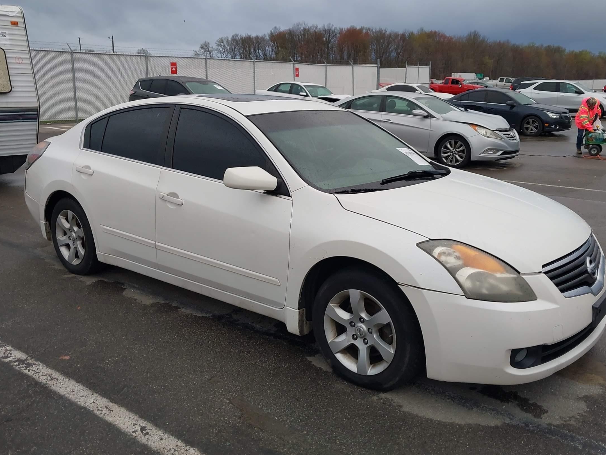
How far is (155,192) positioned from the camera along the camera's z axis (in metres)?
4.02

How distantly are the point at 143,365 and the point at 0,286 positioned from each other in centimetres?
217

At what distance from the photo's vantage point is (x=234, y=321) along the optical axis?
4115 mm

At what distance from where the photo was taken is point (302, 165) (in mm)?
3483

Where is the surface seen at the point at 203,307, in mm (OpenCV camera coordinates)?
(-804, 645, 4366)

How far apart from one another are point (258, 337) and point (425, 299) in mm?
1503

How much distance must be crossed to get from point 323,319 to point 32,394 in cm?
175

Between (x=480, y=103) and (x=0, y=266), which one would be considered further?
(x=480, y=103)

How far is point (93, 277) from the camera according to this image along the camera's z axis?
197 inches

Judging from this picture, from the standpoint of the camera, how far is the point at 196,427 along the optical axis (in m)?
2.85

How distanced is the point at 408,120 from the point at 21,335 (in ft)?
31.8

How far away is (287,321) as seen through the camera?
11.1 ft

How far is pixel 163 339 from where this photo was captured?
383cm

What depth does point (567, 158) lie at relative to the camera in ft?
43.2

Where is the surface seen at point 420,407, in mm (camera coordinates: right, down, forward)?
(654, 1000, 2969)

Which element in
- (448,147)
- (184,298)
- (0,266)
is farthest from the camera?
(448,147)

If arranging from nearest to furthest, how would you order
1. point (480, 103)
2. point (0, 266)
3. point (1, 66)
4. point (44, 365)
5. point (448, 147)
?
point (44, 365), point (0, 266), point (1, 66), point (448, 147), point (480, 103)

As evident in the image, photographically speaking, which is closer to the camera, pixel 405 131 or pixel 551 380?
pixel 551 380

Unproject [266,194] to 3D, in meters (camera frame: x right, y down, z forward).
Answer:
(-0.23, -0.21, 3.41)

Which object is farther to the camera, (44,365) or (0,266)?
(0,266)

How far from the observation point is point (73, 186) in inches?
186

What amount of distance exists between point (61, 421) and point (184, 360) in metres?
0.82

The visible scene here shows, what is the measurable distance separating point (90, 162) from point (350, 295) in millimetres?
2794
